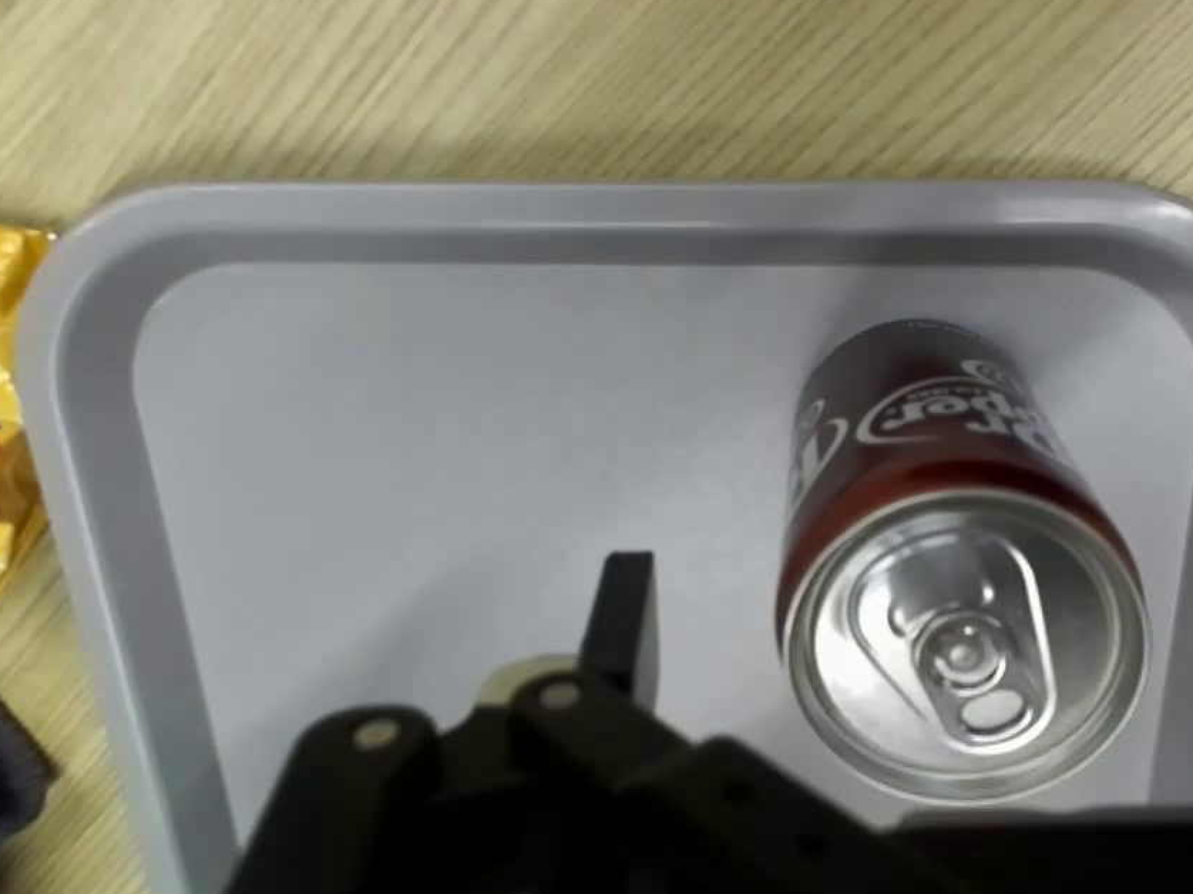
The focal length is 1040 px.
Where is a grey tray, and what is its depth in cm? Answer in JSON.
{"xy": [393, 393], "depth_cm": 26.7}
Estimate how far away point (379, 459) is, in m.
0.27
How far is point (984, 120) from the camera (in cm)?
23.3
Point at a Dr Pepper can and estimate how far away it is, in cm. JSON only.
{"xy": [963, 621], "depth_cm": 16.0}
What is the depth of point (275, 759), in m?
0.31
